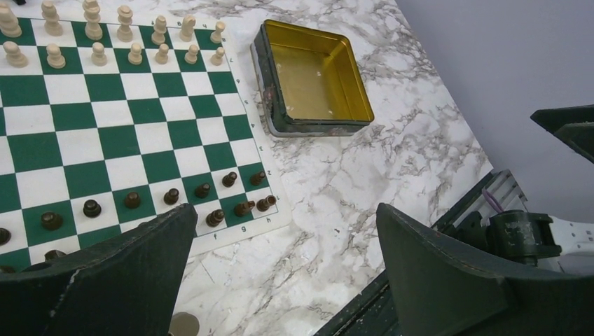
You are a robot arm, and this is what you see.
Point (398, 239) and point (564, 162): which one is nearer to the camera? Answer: It's point (398, 239).
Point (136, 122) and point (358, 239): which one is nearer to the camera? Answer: It's point (136, 122).
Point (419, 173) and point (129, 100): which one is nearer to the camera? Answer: It's point (129, 100).
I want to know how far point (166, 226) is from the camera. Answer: I'd estimate 0.115 meters.
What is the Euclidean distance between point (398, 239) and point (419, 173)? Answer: Best guess: 0.519 meters.
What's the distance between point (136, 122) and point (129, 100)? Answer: Roughly 0.030 meters.
